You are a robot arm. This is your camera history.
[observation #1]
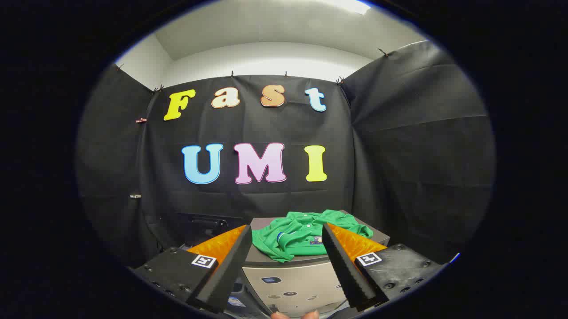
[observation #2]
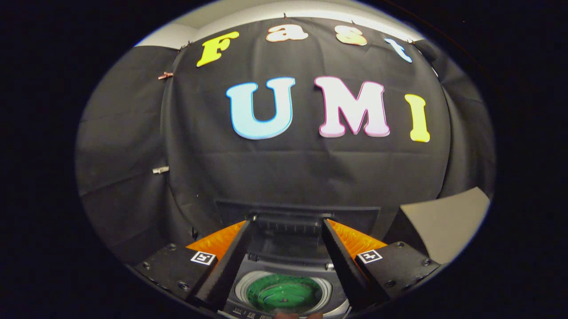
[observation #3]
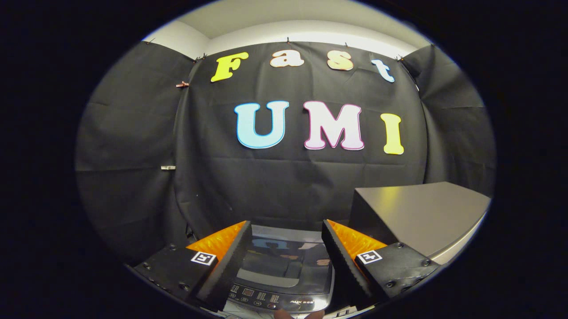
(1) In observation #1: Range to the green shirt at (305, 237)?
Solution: 14.1in
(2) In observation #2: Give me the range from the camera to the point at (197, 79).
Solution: 22.6in
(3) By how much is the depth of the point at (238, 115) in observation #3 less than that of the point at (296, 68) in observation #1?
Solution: 13.6in
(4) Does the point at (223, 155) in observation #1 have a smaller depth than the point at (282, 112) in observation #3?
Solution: no
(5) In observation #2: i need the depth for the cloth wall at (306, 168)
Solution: 24.8in
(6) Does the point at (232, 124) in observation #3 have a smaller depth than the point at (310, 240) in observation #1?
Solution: no
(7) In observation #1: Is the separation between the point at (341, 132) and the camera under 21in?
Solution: no
